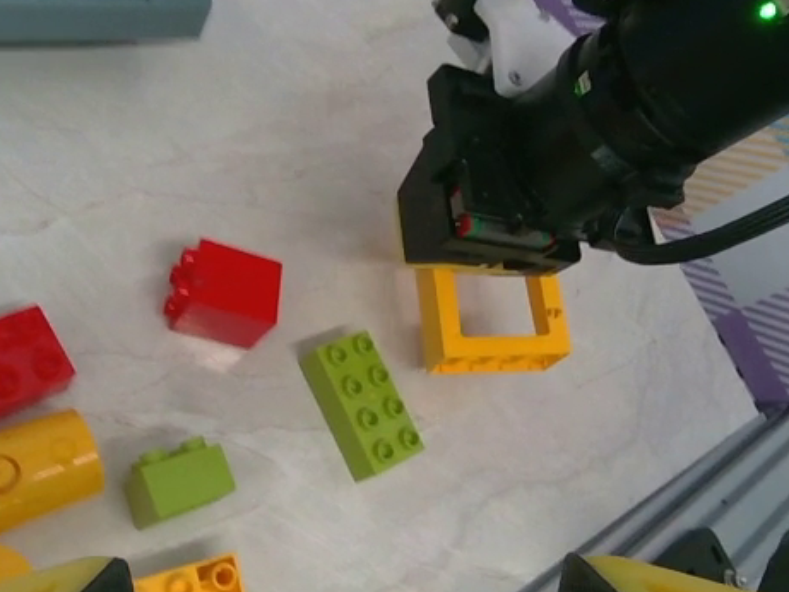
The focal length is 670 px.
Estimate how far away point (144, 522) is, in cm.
24.9
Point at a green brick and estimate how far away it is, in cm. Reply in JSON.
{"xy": [356, 396], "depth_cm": 30.4}
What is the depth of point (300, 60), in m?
0.398
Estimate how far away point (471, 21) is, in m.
0.285
